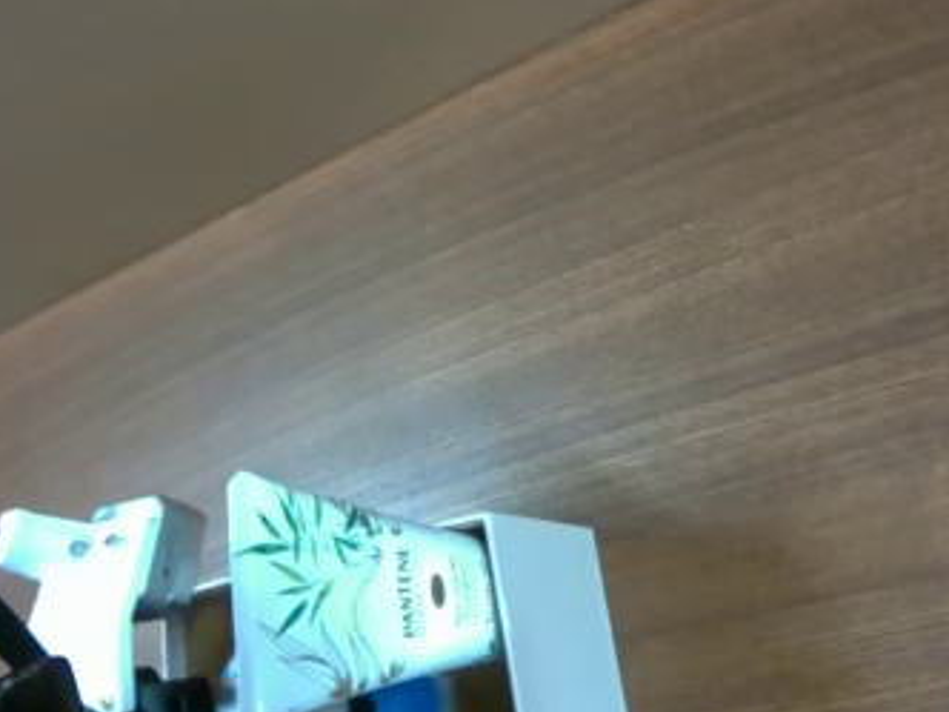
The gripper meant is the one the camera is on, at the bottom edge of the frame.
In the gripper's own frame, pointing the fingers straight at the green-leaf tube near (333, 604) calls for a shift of 7.2cm left and 12.2cm down.
